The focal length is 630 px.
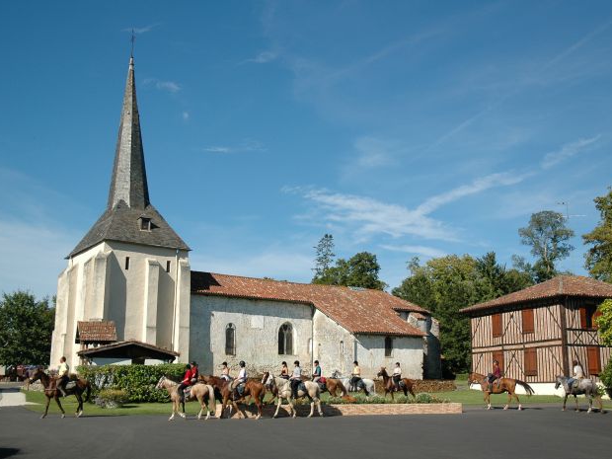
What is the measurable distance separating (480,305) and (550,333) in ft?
20.4

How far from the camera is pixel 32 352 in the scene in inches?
2368

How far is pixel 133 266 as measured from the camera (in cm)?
4116

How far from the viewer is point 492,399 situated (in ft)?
113

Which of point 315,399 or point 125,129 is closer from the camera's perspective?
point 315,399

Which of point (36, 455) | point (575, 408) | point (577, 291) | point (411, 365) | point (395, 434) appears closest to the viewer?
point (36, 455)

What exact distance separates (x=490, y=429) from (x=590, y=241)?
43412mm

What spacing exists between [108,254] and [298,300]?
1456cm

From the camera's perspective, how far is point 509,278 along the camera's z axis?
191 ft

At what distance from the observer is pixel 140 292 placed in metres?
40.9

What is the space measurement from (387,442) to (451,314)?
1796 inches

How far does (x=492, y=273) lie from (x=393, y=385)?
3274 centimetres

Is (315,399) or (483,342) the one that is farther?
(483,342)

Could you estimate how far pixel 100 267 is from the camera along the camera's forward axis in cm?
3926

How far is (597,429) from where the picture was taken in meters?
19.3

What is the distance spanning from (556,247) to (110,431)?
7316 centimetres

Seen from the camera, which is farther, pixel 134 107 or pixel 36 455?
pixel 134 107

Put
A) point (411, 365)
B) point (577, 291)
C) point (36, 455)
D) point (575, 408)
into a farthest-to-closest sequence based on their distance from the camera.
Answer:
point (411, 365) > point (577, 291) > point (575, 408) > point (36, 455)

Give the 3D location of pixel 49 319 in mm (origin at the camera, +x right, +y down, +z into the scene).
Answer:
(-25284, 8870, 62172)

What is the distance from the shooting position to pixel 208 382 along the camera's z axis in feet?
72.8

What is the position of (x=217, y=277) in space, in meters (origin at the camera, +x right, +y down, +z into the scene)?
(-6.49, 3.55, 46.21)

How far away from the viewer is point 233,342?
43.5 meters

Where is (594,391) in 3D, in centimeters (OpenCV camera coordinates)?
(1186, 665, 2581)
